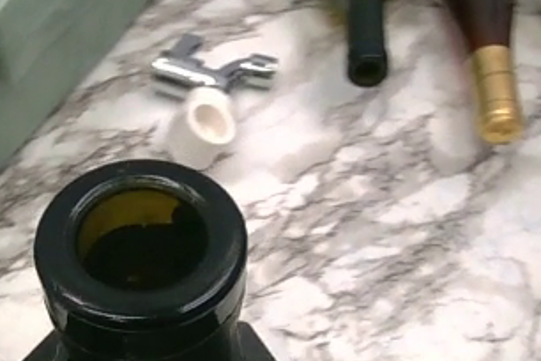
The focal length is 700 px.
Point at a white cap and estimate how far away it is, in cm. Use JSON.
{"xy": [202, 131], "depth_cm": 41.6}
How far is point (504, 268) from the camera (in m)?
0.436
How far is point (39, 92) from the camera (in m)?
0.447
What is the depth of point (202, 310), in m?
0.095
